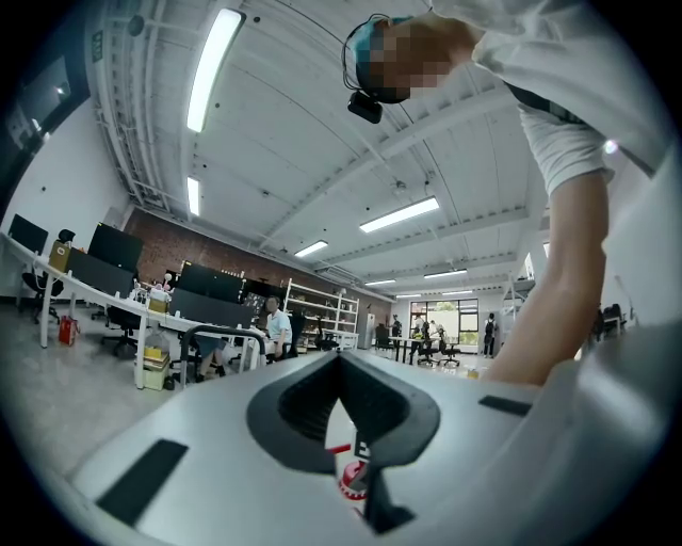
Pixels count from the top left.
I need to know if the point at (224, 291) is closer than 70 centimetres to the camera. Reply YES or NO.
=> NO
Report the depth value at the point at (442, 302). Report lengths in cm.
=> Roughly 442.1 centimetres from the viewpoint.
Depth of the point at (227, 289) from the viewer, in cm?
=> The camera is 137.8 centimetres from the point at (227, 289).
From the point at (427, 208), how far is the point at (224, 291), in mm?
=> Roughly 2390 millimetres.
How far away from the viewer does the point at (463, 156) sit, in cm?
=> Roughly 131.6 centimetres from the viewpoint.
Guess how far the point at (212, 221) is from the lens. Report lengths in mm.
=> It's roughly 3097 millimetres from the lens.
